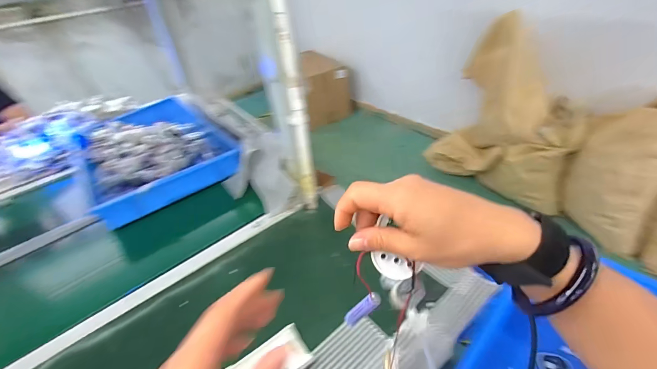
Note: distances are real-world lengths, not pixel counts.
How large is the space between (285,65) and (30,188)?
3.125 ft

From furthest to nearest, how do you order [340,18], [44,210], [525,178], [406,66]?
1. [406,66]
2. [340,18]
3. [525,178]
4. [44,210]

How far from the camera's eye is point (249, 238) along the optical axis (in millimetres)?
672

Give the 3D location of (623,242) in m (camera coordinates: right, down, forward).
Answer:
(1.290, 0.254, 1.357)

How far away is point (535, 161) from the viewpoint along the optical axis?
1520 millimetres

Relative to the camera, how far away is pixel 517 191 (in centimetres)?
159.6

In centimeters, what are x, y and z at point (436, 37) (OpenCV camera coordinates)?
(78.4, -106.9, 225.7)

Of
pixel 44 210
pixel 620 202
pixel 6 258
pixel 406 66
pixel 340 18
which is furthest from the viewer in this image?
pixel 406 66

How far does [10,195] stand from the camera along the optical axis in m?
0.905

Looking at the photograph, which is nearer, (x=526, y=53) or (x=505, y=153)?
(x=526, y=53)

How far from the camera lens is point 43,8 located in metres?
1.987

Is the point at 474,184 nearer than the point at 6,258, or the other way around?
the point at 6,258

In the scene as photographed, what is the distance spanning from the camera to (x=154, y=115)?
109.1 centimetres

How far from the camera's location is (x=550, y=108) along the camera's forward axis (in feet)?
4.657

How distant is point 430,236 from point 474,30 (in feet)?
7.828

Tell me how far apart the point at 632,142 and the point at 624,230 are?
0.385 m

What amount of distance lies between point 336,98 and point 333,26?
51.8cm

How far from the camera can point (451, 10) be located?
2113mm

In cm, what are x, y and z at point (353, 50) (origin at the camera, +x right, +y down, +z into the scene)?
(19.8, -105.3, 243.1)

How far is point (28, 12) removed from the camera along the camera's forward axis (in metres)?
1.954

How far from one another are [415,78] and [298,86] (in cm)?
219.9

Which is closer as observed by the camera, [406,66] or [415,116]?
[406,66]

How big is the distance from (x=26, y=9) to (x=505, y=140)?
3.003 metres
